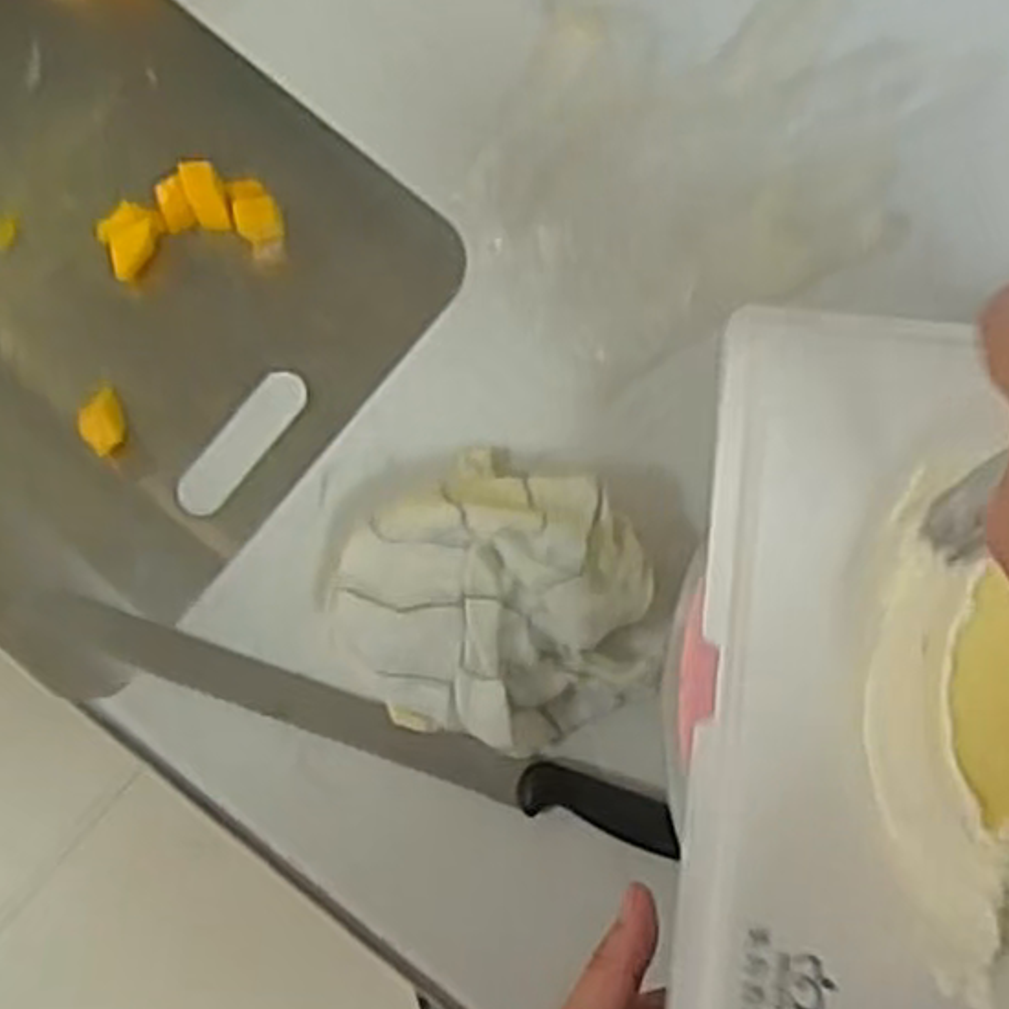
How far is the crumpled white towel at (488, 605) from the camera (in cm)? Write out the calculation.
Endpoints: (321, 605), (657, 605)
Physical size: about 15.3 cm
Size in the image = 657 - 321 = 336 px
Focal length: about 1260 px
Distance = focal length * physical size / size in the image = 1260 * 15.3 / 336 = 57.4 cm
